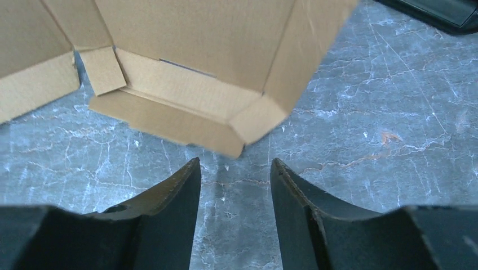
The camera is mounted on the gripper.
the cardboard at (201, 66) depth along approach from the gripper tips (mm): 84
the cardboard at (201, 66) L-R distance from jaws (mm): 27 left
